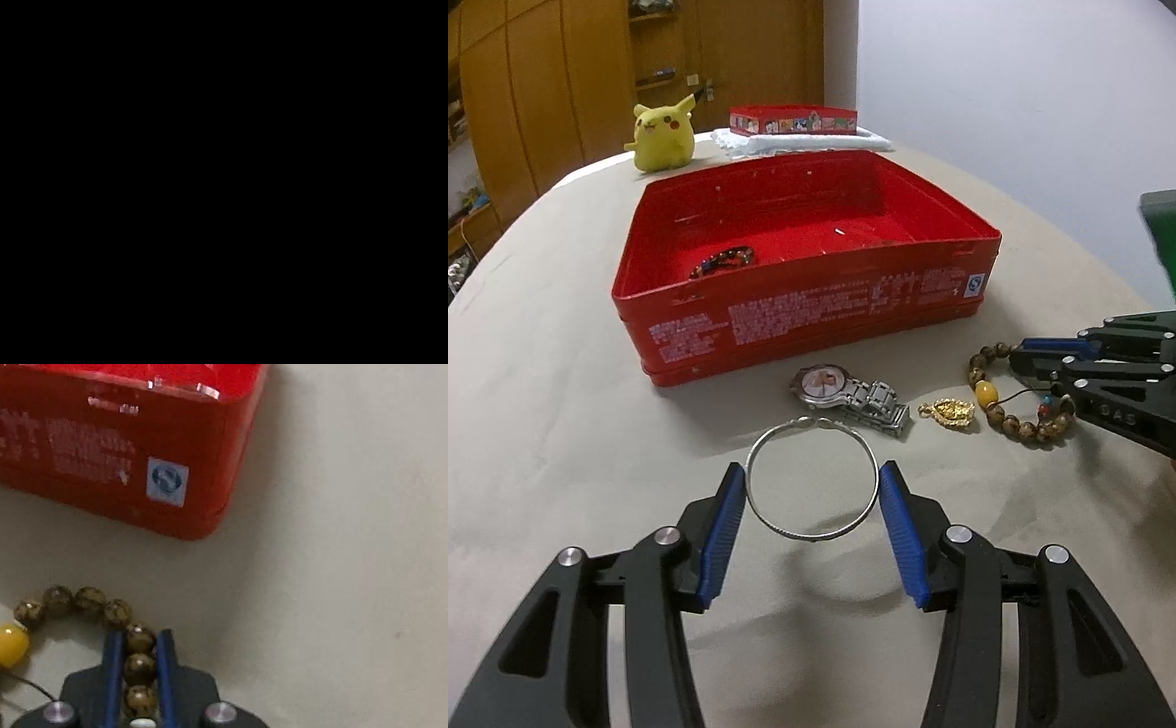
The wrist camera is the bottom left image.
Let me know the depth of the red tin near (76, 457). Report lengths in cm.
13.1 cm
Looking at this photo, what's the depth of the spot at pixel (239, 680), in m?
0.126 m
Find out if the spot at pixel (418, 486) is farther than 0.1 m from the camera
yep
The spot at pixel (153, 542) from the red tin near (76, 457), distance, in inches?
1.8 in
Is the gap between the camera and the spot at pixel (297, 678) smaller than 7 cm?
nope
